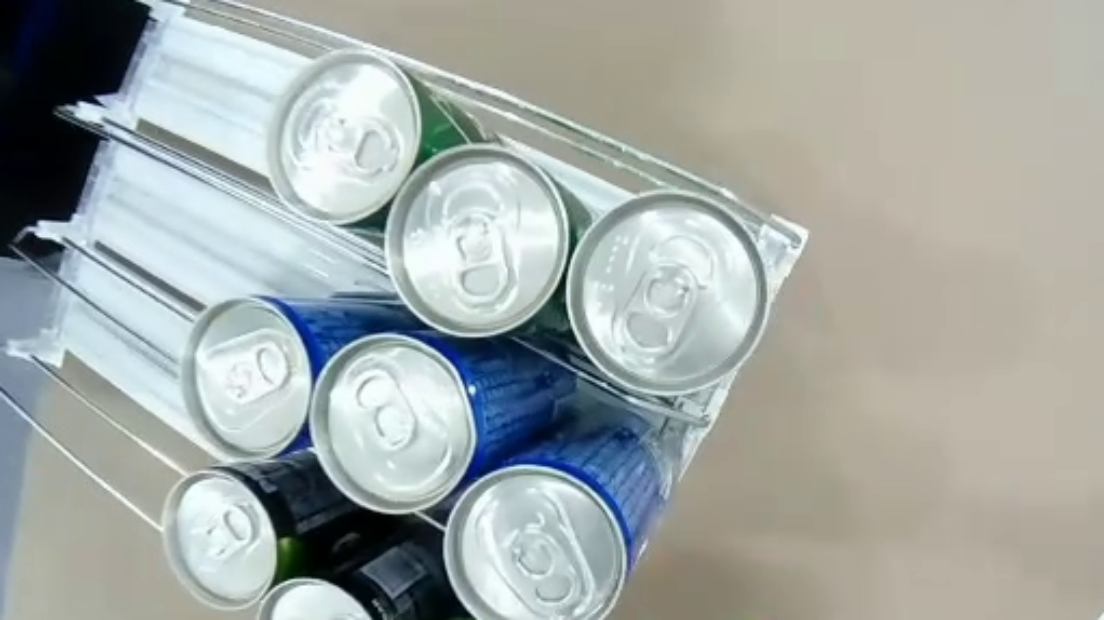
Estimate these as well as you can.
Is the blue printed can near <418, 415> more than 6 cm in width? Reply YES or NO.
NO

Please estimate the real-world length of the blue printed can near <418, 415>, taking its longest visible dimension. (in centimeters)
7.5 cm

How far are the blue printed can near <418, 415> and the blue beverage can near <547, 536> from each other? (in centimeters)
4.9 cm

